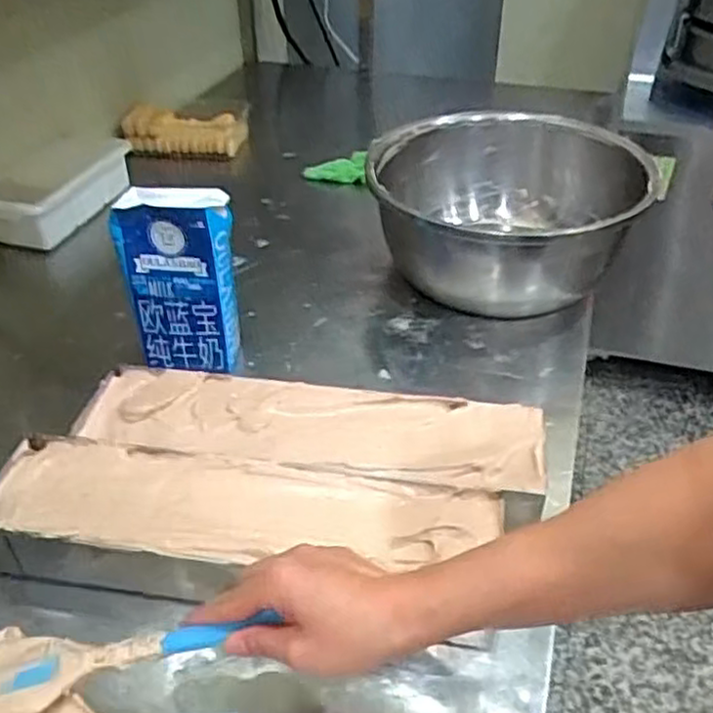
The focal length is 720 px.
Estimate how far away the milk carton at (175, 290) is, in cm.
73.7
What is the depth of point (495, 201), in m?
0.823
